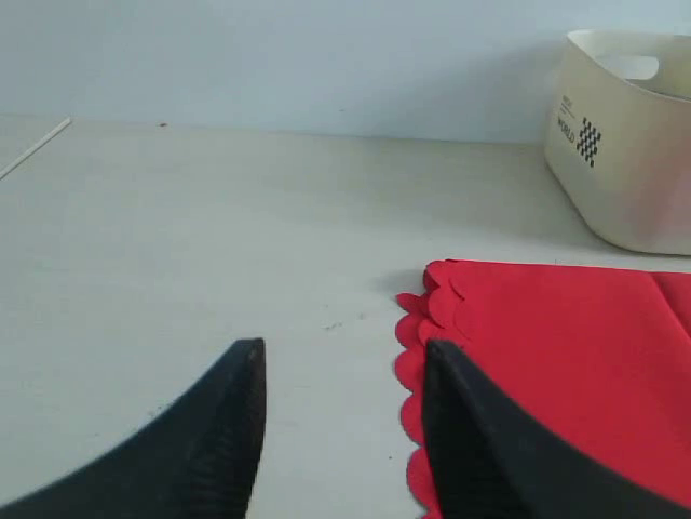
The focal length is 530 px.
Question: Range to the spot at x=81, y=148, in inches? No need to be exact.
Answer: 19 in.

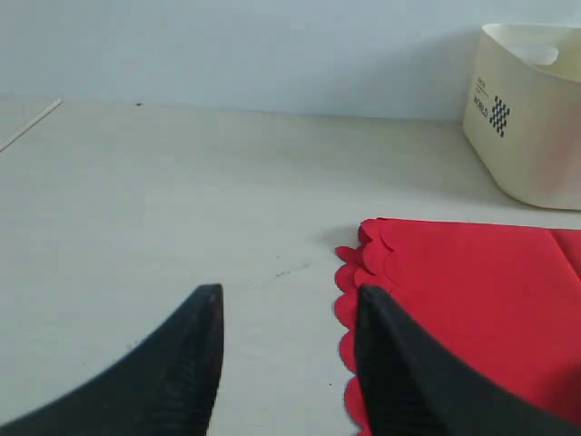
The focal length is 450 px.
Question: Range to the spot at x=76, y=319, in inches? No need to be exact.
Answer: 10 in.

